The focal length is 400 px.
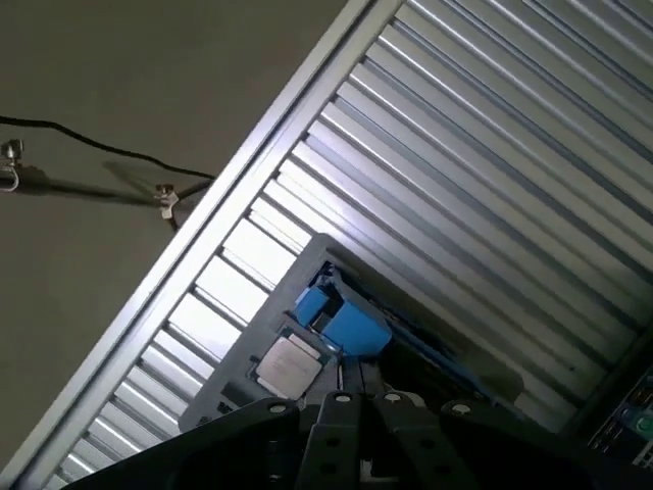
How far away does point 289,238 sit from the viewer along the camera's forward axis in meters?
0.335

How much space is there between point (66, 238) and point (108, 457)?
0.999 metres

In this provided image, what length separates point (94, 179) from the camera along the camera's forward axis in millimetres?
1125

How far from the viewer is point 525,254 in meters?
0.332

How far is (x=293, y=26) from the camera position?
3.596 feet

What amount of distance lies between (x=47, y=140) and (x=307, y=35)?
0.797 meters

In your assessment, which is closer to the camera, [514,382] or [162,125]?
[514,382]

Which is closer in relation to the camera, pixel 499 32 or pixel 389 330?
pixel 389 330

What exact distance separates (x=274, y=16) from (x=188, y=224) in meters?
0.982

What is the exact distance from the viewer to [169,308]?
13.28 inches

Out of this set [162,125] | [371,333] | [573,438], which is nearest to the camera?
[371,333]

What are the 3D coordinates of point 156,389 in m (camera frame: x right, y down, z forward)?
(-0.147, 0.122, 0.340)

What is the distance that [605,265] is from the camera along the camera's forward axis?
1.084 ft

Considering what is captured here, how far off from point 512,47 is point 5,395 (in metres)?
1.527

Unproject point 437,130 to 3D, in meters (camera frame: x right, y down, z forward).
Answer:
(0.090, -0.097, 0.331)

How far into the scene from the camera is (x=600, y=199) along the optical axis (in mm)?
329

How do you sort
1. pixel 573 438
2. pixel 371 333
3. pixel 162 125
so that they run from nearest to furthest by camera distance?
pixel 371 333
pixel 573 438
pixel 162 125

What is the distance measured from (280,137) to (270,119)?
1.6 cm

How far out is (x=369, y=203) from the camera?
0.333 meters

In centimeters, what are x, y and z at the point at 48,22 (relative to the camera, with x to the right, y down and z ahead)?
(-78.6, -62.9, 111.2)

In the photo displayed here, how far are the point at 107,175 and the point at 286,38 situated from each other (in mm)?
631

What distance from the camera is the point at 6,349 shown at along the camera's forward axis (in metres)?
1.163

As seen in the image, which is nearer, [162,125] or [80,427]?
[80,427]
